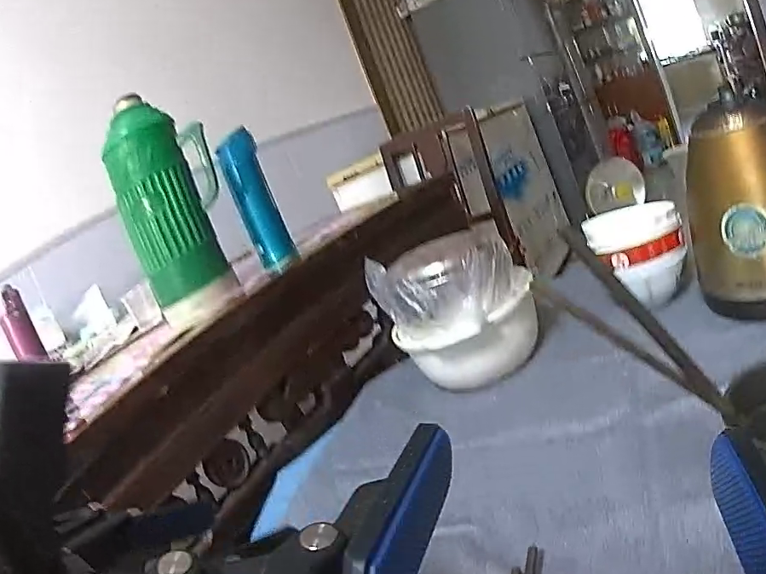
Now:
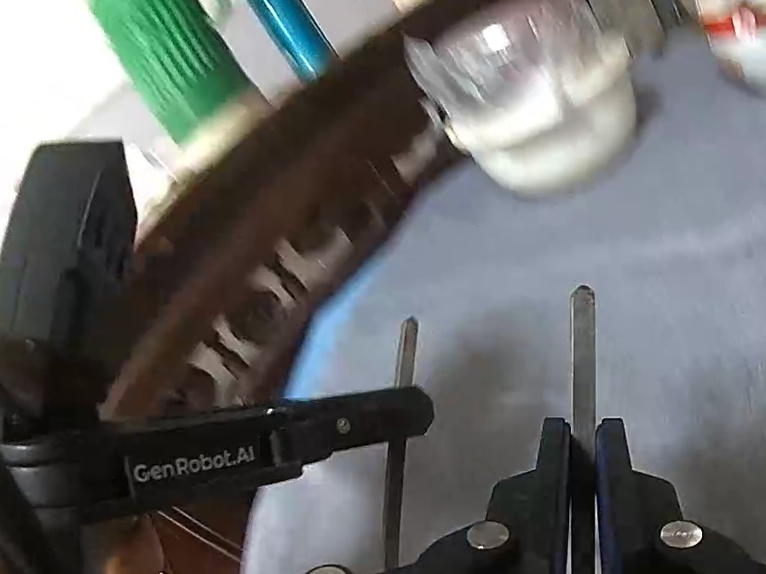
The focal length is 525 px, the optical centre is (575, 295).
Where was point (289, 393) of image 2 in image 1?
[258, 525]
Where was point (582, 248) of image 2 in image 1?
[494, 430]
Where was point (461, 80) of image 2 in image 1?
[407, 298]
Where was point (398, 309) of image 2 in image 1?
[348, 469]
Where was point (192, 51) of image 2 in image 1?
[186, 225]
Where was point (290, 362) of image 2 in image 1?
[254, 507]
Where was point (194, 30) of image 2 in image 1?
[189, 206]
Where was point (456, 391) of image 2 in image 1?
hidden
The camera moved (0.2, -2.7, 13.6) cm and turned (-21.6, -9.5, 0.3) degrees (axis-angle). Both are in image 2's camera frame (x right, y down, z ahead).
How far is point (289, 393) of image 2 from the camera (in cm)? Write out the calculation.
In image 1: (258, 525)
Lens distortion: too large to triangulate
Depth: about 41.2 cm
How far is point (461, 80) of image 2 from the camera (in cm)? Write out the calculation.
In image 1: (407, 298)
Lens distortion: too large to triangulate
Depth: about 39.8 cm
